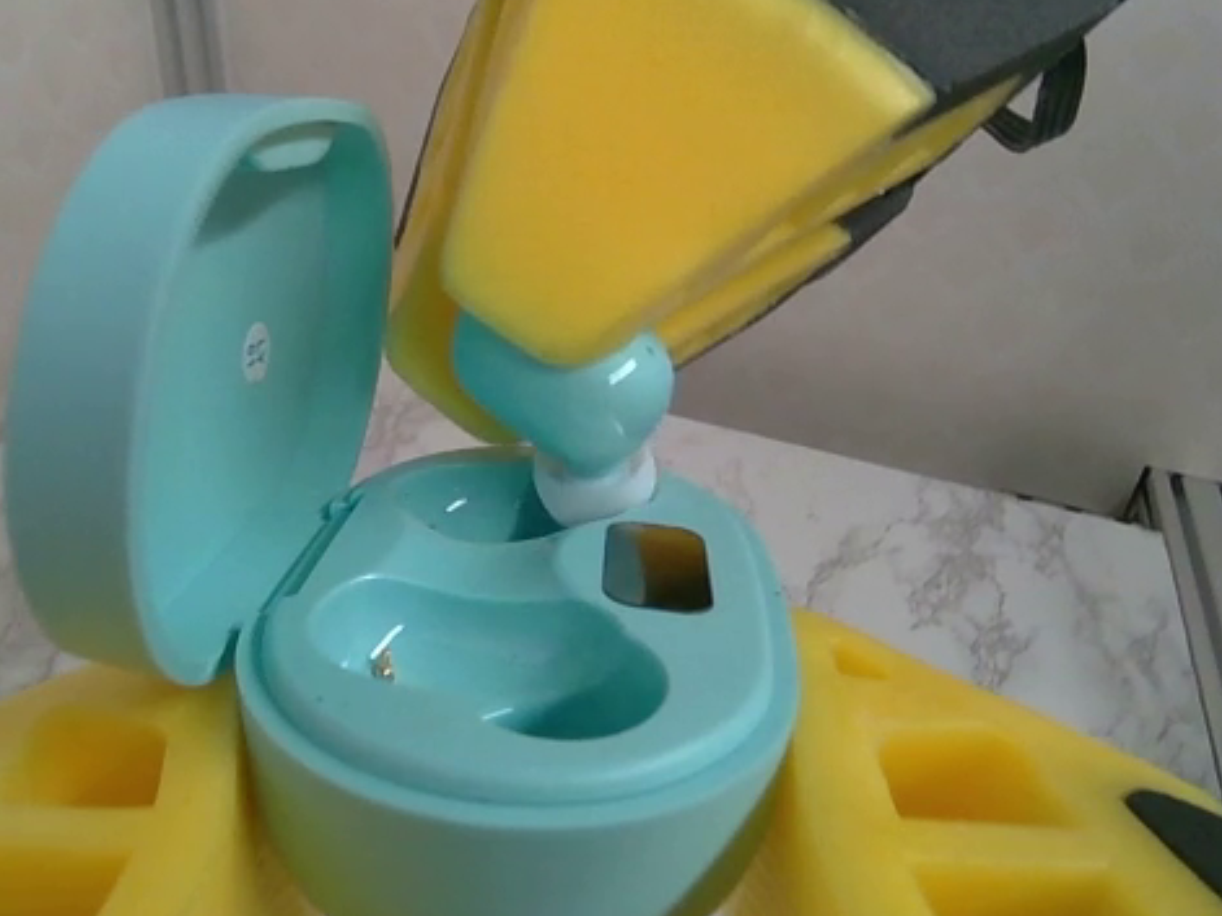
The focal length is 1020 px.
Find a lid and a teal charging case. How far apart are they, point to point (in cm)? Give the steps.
Lid: pixel (201, 325), depth ~ 8.1 cm
Teal charging case: pixel (502, 681), depth ~ 8.3 cm
Difference across the image ~ 3.8 cm
Depth difference = 8.3 - 8.1 = 0.2 cm
Distance = sqrt(difference across the image**2 + depth difference**2) = sqrt(3.8**2 + 0.2**2) = 3.8 cm
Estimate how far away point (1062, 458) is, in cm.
69.0
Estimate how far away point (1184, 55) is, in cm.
55.2
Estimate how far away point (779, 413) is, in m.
0.754
